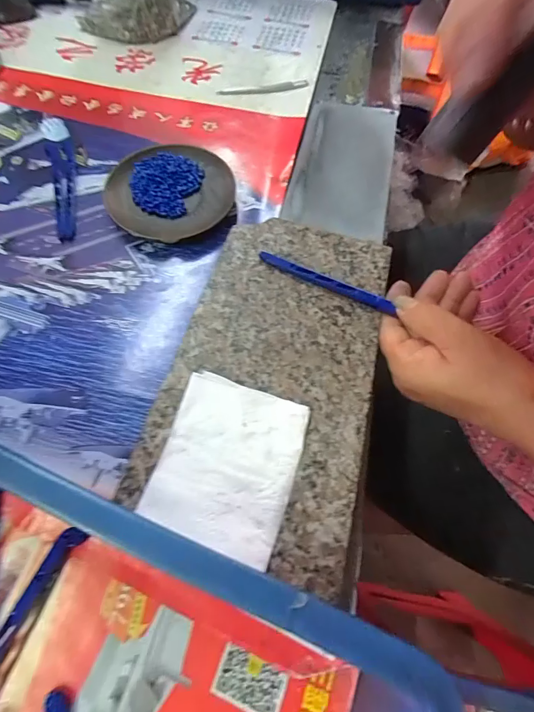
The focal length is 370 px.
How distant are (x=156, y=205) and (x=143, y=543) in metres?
0.269

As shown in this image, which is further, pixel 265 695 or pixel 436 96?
pixel 436 96

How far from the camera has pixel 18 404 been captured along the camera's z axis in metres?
0.256

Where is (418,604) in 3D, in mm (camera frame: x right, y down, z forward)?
(256, 416, 680)

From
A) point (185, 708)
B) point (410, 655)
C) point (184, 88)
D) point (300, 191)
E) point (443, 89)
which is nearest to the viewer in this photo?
point (410, 655)

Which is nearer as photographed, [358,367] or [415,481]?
[358,367]

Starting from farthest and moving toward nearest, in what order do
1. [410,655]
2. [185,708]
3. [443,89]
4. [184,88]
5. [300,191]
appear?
[443,89], [184,88], [300,191], [185,708], [410,655]

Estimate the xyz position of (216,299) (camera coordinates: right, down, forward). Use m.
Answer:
(-0.037, -0.043, 0.267)

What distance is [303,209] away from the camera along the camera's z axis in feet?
1.063

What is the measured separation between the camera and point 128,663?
20.6 centimetres

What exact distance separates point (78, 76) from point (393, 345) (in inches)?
18.47

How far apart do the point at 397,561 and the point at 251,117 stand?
0.892 meters

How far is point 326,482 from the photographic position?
22.6cm

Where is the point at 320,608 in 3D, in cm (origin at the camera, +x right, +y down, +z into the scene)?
(2.1, 9.9, 15.8)

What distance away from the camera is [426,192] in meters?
1.154

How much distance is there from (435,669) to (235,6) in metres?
0.710

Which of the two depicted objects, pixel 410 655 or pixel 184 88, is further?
pixel 184 88

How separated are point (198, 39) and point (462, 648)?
3.573 ft

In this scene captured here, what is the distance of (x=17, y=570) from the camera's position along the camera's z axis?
0.716 feet

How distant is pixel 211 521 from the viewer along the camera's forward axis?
0.689 ft

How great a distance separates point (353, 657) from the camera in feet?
0.498

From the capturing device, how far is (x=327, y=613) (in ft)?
0.515

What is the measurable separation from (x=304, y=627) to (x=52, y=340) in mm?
244
